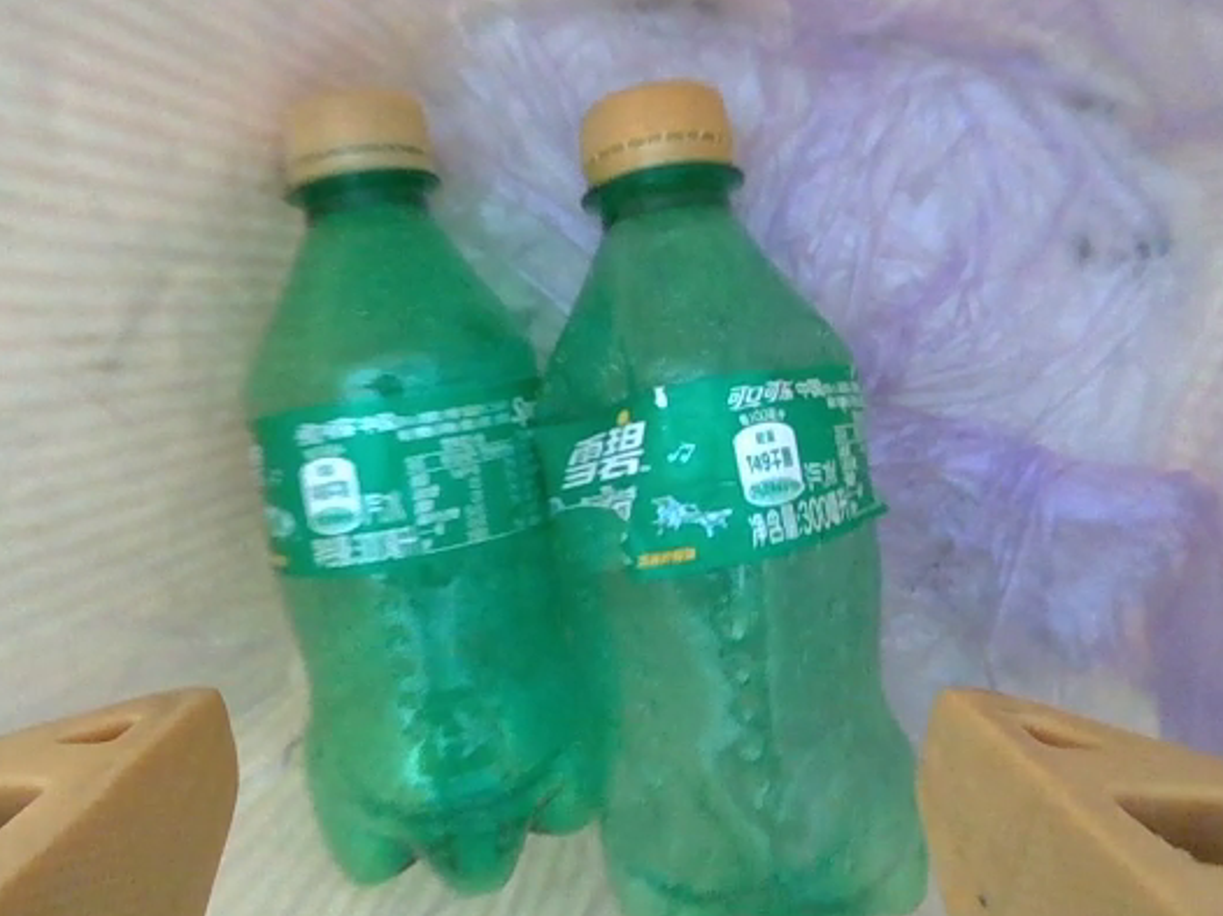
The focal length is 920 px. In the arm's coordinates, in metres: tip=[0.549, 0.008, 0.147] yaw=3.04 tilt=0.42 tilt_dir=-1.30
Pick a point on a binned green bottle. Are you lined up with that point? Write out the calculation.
Binned green bottle: at (701, 408)
Where the gripper would land: (641, 562)
Gap right in the picture ≈ 0.010 m
Gap up in the picture ≈ 0.027 m
Picture right, in the arm's axes = (cos(yaw), sin(yaw)) = (cos(3.04), sin(3.04)) = (-0.995, 0.101)
Picture up, in the arm's axes = (-sin(yaw), cos(yaw)) = (-0.101, -0.995)
Move = gap right × picture right + gap up × picture up = 0.010 × (-0.995, 0.101) + 0.027 × (-0.101, -0.995) = (-0.013, -0.026) m
Target = tip + move = (0.549, 0.008) + (-0.013, -0.026) = (0.536, -0.018) m
Length of the move = √((-0.013)² + (-0.026)²) = 0.029 m
Lined up (within 0.02 m)? 0.029 ≥ 0.02, so no
